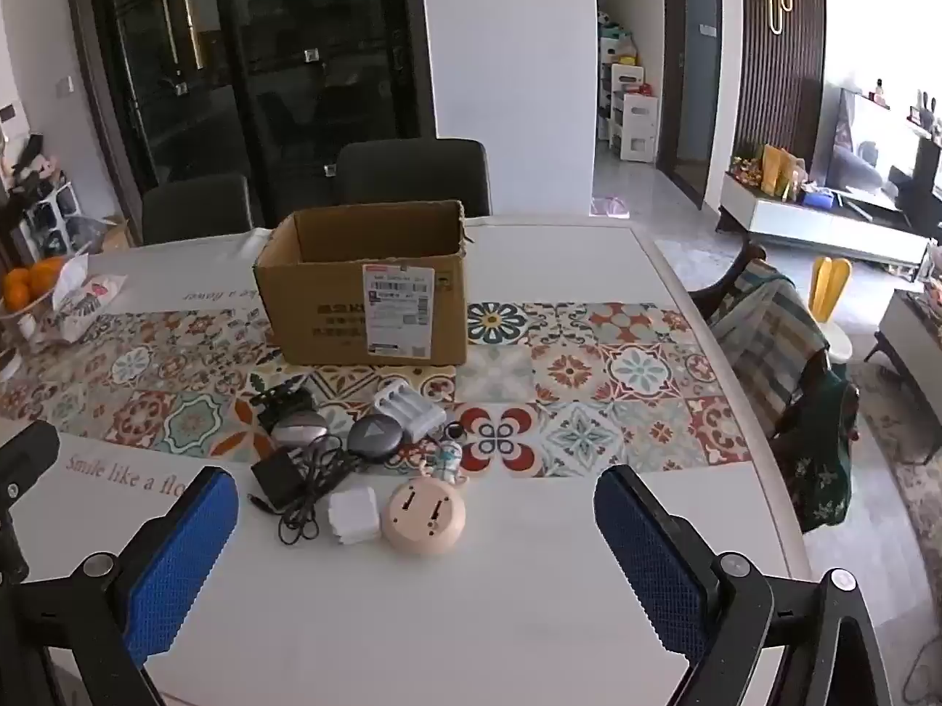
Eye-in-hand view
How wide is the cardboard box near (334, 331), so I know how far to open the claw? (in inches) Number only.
9.0

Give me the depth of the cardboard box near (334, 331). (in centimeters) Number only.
51.5

